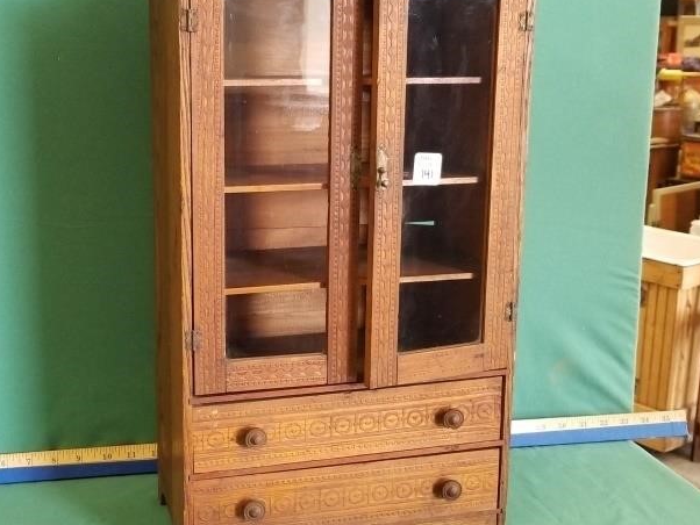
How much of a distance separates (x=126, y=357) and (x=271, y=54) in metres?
0.72

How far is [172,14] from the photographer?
144cm

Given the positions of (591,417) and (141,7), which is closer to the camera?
(141,7)

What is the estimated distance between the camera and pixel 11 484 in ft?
5.96

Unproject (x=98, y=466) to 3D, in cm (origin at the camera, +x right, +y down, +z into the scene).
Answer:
(-51, 41, 186)

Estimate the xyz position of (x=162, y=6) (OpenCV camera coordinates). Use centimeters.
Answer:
(-32, -43, 154)

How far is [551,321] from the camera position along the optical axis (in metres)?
2.10

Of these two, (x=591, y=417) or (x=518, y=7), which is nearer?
(x=518, y=7)

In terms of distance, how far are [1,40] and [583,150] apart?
1.22m

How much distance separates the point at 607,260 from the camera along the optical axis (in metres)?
2.11

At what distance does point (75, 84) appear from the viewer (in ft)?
5.63

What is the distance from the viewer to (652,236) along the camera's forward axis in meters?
3.93

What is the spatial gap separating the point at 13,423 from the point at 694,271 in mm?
2543

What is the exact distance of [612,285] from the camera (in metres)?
2.12

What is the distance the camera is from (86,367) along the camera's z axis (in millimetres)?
1834

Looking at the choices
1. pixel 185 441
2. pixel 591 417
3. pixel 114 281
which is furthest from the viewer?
pixel 591 417

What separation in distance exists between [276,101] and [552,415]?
1.06 meters

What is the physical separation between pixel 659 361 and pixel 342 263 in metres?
2.35

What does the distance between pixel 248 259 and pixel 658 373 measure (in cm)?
248

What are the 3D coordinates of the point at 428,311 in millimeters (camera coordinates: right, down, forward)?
(136, 87, 1646)

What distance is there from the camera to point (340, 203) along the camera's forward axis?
1544 mm

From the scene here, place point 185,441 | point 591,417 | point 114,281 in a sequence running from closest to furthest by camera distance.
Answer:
point 185,441
point 114,281
point 591,417
